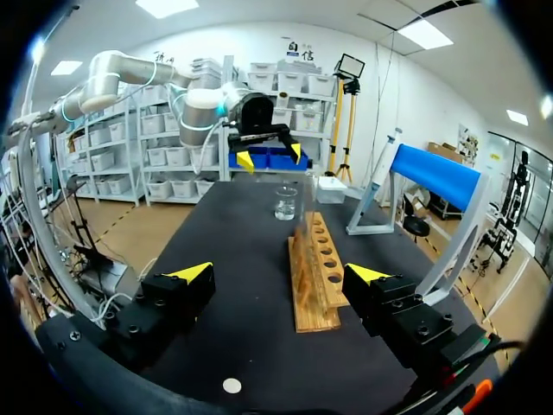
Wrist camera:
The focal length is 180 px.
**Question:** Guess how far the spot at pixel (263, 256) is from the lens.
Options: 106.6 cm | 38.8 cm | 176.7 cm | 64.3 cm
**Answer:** 38.8 cm

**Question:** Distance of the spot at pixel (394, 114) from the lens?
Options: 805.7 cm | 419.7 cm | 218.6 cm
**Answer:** 218.6 cm

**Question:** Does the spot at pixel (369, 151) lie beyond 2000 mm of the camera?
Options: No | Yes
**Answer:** Yes

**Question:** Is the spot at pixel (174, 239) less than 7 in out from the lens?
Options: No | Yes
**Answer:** No

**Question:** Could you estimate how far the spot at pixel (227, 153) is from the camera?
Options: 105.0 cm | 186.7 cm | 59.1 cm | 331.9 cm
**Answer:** 186.7 cm

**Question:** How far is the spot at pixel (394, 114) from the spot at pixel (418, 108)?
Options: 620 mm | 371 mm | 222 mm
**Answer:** 620 mm

